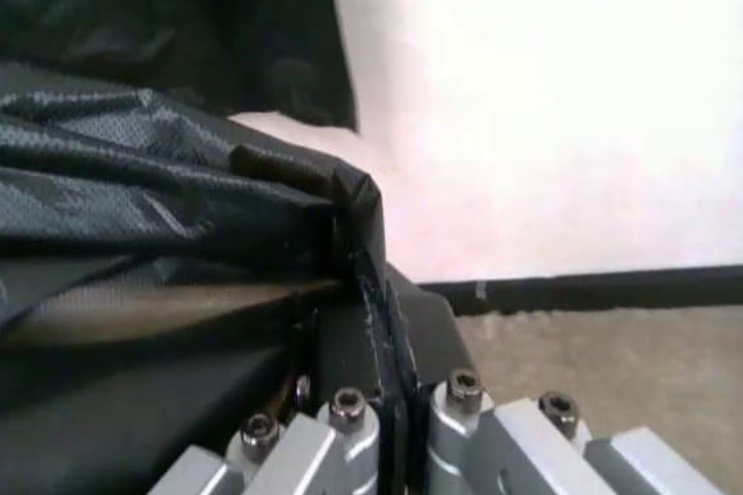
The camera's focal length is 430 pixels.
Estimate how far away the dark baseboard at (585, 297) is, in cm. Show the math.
Physical size ≈ 4.4 cm
Edges: (584, 275), (586, 310)
Apparent size = √((586 − 584)² + (310 − 275)²) = 35 px
Distance from the camera = focal length × physical size ÷ apparent size = 430 × 4.4 ÷ 35 = 54.1 cm
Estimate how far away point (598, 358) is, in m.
0.52
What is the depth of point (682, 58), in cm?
32.6
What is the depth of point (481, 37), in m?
0.34
